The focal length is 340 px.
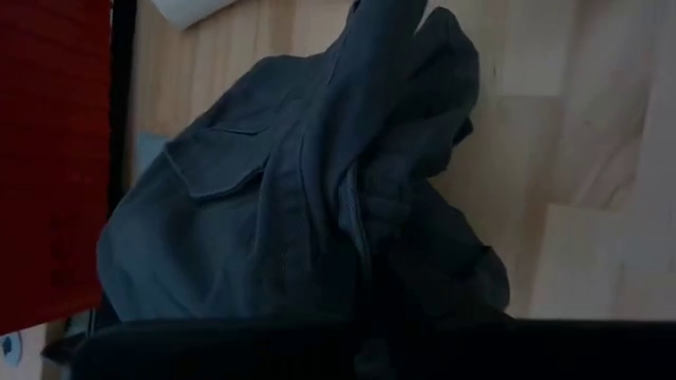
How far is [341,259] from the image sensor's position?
0.085 meters

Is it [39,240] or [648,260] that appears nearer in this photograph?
[648,260]

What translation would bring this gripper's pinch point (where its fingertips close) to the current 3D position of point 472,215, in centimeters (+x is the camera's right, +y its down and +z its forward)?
(9.4, -0.1, 16.1)

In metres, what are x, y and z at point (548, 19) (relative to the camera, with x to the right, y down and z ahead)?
(0.153, -0.127, 0.248)

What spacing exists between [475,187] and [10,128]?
0.460 meters

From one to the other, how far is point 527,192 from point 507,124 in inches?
2.13

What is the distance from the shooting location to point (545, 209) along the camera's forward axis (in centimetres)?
24.8

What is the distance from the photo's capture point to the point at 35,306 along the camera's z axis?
14.92 inches

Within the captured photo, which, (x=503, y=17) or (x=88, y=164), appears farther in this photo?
(x=88, y=164)

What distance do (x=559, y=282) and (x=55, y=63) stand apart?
0.542 meters

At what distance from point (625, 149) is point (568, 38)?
88mm

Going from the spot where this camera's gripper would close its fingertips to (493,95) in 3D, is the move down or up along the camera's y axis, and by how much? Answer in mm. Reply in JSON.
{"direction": "up", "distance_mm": 95}

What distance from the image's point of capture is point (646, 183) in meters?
0.222

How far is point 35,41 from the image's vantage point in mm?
366

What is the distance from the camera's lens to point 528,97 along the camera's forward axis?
0.253 metres

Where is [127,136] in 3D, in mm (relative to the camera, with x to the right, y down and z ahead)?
(-298, -78, 473)

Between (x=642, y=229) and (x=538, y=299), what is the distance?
0.265 ft

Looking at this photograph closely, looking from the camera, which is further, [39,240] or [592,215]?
[39,240]

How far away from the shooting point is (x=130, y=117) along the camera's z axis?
471 millimetres

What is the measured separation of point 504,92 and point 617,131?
0.078 meters

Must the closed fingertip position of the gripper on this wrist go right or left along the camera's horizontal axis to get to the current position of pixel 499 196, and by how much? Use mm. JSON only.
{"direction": "right", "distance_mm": 112}

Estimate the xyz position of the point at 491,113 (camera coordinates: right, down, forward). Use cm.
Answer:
(11.8, -6.2, 26.5)

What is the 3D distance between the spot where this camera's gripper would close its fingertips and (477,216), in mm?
186

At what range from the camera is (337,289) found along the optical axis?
68 mm

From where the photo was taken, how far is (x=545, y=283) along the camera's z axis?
247mm
